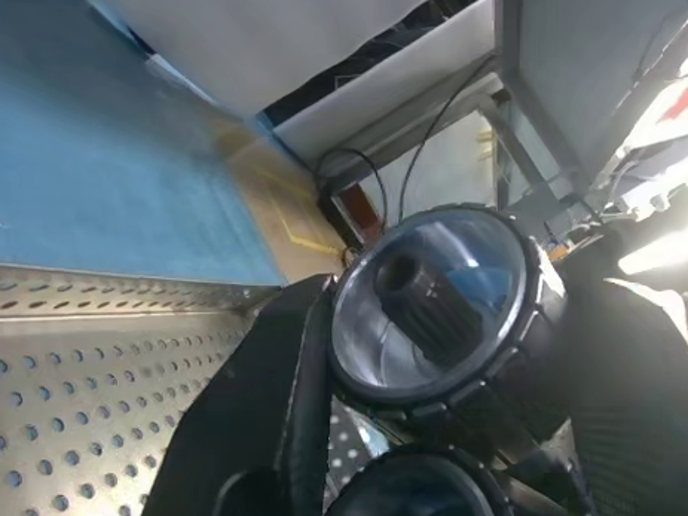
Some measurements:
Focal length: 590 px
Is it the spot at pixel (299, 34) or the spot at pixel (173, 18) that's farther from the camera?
spot at pixel (299, 34)
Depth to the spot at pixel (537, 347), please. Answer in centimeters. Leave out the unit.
7.5
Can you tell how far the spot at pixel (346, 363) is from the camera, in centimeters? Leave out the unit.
8.3
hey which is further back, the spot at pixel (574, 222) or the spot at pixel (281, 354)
spot at pixel (574, 222)
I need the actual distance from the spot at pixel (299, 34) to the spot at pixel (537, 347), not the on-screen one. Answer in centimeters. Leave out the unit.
70.1
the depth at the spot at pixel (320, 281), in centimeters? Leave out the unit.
9.0
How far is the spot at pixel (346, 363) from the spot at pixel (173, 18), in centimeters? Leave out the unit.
60.2
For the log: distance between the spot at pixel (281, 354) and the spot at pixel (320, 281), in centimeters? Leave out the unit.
1.9
